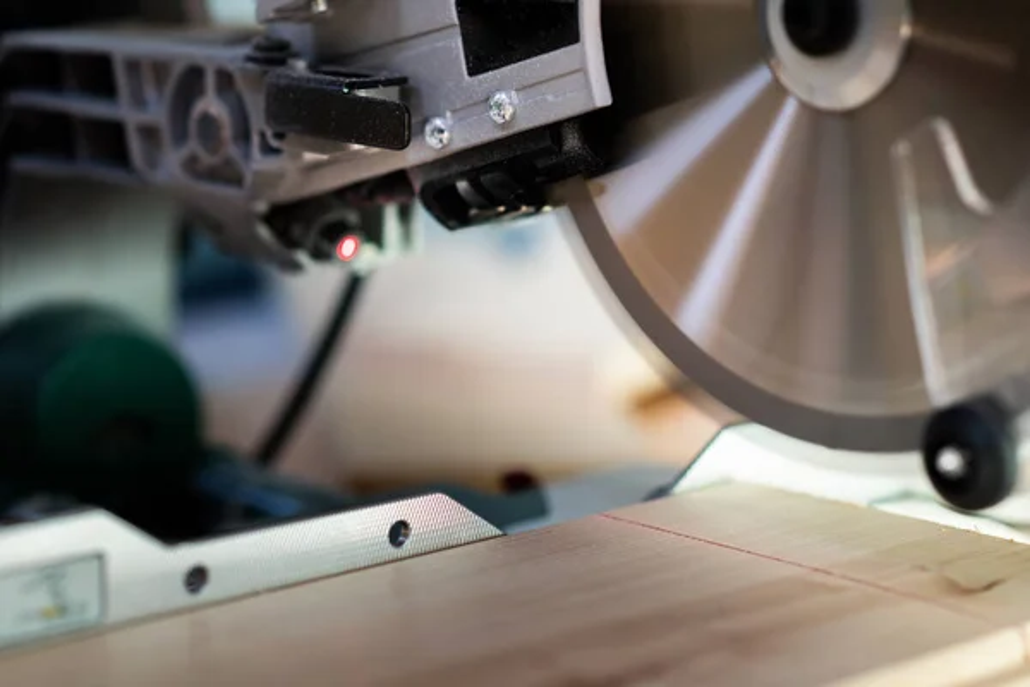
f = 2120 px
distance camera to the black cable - 1097mm
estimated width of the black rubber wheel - 31mm
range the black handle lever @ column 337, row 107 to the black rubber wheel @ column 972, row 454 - 232mm
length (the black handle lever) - 49mm
